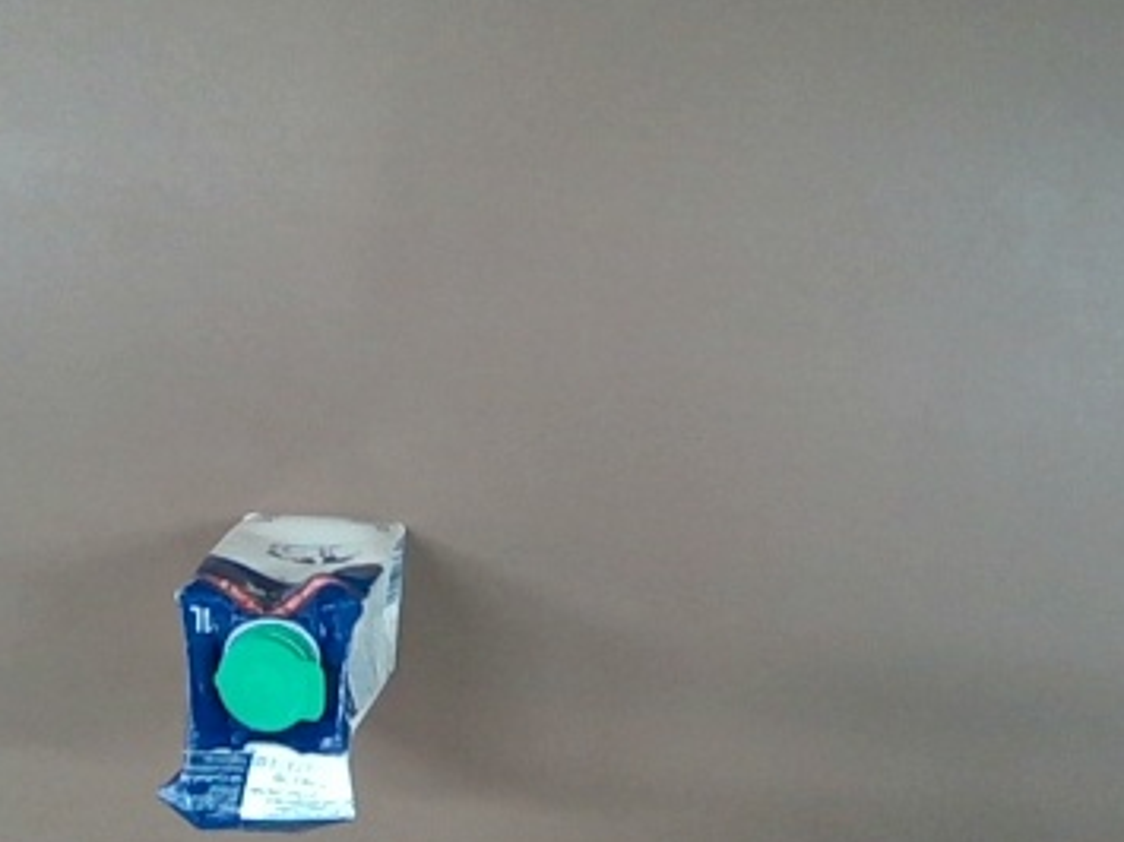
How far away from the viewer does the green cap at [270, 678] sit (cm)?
40.9 centimetres
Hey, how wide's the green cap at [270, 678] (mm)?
37 millimetres
